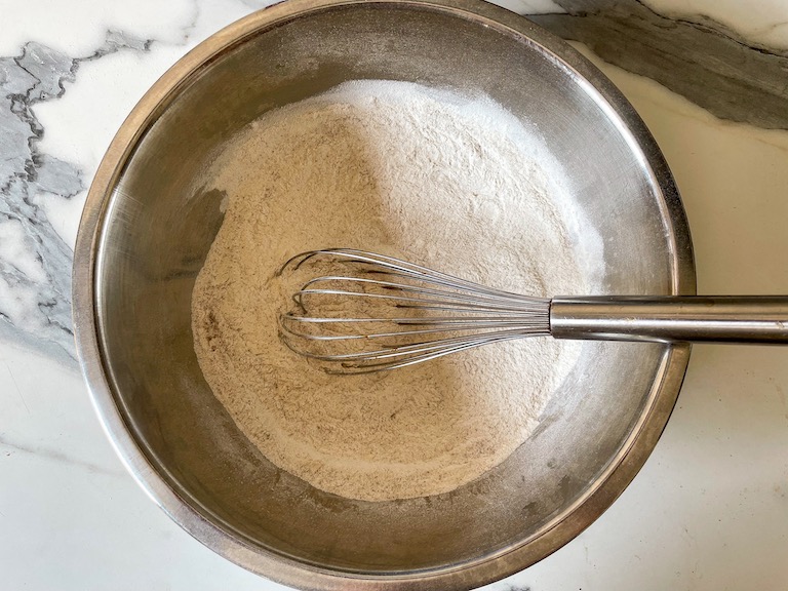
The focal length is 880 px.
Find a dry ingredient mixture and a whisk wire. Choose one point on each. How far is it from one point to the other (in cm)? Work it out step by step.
Dry ingredient mixture: at (407, 213), depth ≈ 45.2 cm
Whisk wire: at (398, 314), depth ≈ 45.0 cm
Gap in the image plane ≈ 5.2 cm
Depth gap = 45.2 - 45.0 = 0.2 cm
Total distance = sqrt(gap in the image plane^2 + depth gap^2) = sqrt(5.2^2 + 0.2^2) = 5.2 cm
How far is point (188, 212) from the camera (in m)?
0.437
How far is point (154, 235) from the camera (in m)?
0.424
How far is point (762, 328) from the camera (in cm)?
33.5
